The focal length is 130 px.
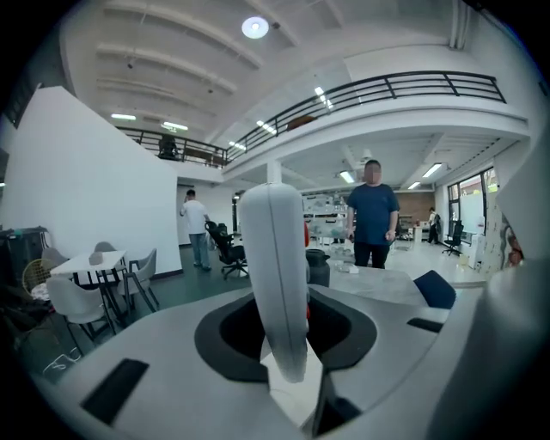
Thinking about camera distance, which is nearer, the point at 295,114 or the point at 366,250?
the point at 366,250

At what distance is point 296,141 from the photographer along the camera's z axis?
2.432 metres

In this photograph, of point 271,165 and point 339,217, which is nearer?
point 339,217

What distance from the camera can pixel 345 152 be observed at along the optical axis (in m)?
2.603

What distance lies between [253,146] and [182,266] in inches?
158.19

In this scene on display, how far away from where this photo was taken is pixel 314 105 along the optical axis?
7.976 ft

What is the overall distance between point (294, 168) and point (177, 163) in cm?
369.3

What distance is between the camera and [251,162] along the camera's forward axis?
3358 millimetres

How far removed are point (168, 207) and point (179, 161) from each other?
236.2 centimetres

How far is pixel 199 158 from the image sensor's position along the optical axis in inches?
159.90

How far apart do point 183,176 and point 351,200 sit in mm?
4378

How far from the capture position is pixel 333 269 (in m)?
0.842

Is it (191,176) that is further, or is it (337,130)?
(191,176)

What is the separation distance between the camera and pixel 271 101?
3823 mm

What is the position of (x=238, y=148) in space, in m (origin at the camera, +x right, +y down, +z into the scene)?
(-1.518, -2.702, 4.328)

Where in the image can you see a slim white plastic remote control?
(273, 257)

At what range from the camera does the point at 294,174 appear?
4363 mm

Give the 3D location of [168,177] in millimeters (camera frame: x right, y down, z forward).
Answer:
(-2154, -849, 2011)
